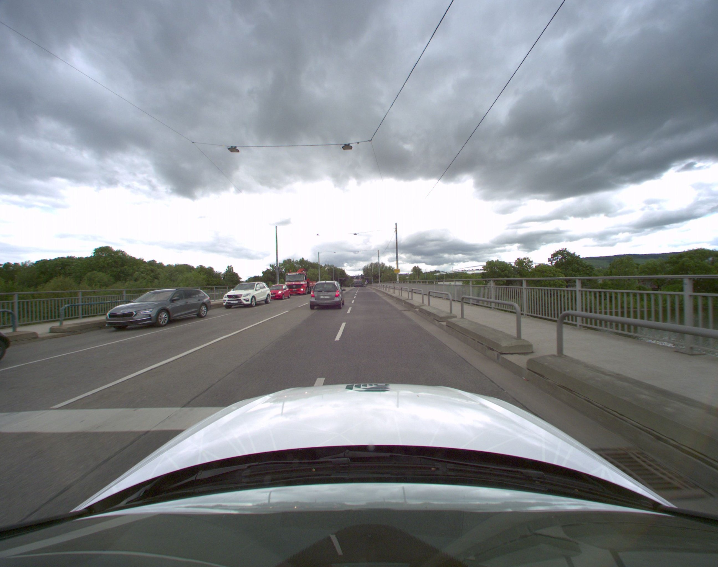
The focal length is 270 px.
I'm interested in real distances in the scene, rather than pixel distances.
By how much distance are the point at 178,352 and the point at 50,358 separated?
2.89m

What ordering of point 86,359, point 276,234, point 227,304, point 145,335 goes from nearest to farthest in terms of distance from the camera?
point 86,359, point 145,335, point 227,304, point 276,234

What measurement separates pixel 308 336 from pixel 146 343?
4.43 meters

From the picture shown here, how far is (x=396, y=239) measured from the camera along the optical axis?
145ft

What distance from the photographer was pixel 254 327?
9.28 m

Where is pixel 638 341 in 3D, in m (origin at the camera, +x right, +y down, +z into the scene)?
(5.61, 1.20, 5.50)

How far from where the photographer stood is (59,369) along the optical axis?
527 centimetres

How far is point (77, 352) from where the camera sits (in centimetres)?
655

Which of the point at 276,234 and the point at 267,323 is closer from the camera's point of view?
the point at 267,323

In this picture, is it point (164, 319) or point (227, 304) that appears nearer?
point (164, 319)

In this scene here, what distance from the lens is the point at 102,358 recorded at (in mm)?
5898

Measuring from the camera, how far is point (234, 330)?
905 cm

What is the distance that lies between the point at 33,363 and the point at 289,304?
560 inches

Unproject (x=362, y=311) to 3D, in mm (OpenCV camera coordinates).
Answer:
(-68, 1521, 13921)

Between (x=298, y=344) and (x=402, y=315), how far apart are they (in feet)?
20.9

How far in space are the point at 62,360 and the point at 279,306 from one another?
1240 centimetres

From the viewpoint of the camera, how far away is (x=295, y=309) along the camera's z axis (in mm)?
15274

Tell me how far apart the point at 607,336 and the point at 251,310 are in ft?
52.4

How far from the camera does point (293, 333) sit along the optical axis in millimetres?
8155

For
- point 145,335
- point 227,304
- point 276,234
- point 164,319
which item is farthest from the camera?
point 276,234

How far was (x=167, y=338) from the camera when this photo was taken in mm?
8075

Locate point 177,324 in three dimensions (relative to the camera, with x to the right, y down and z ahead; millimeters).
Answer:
(-7921, 1775, 11443)

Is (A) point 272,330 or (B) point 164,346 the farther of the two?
(A) point 272,330
